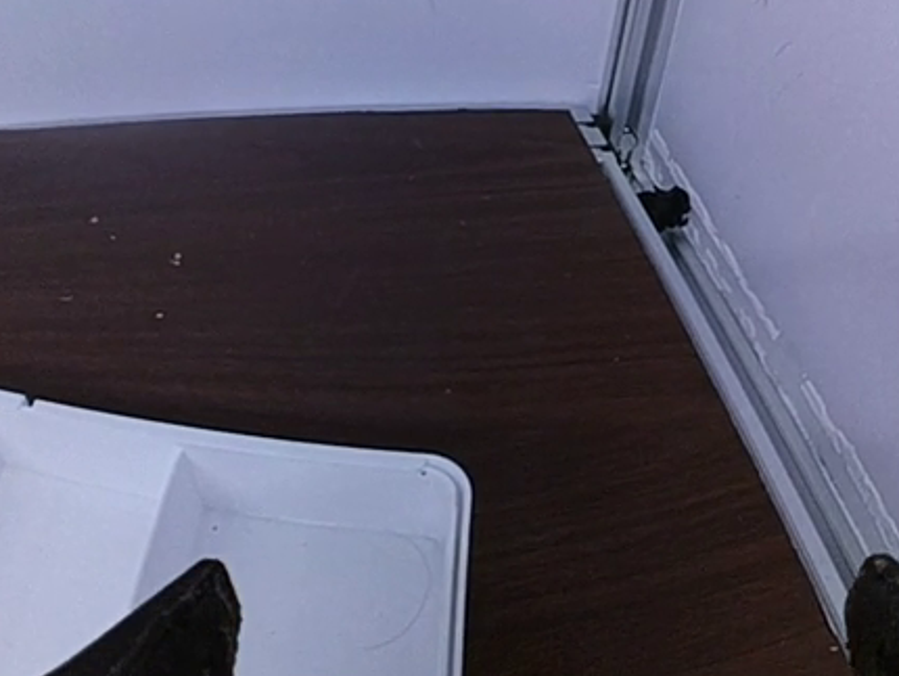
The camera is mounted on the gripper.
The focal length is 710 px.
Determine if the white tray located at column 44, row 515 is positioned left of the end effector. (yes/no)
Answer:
yes
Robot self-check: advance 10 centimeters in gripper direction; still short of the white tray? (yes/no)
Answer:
no
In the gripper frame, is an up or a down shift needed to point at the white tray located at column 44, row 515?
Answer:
down
